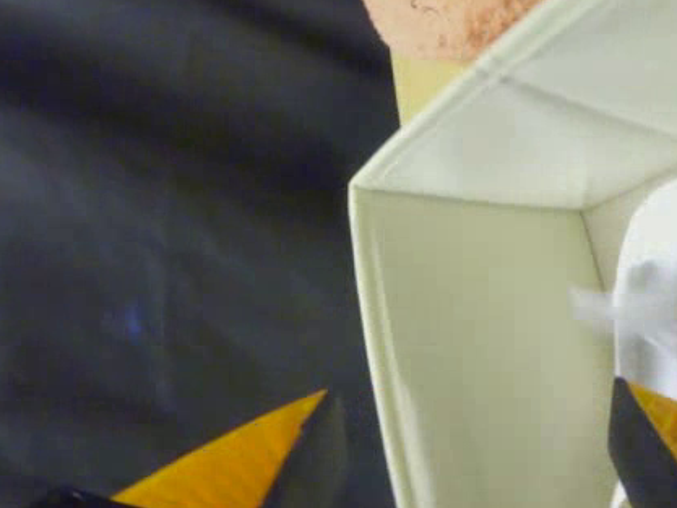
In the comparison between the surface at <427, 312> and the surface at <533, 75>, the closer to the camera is the surface at <533, 75>.
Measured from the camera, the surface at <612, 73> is 0.14 metres away.
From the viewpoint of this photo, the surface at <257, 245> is 0.56 metres away.
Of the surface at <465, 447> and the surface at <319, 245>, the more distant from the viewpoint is the surface at <319, 245>.
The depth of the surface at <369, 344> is 0.21 metres.
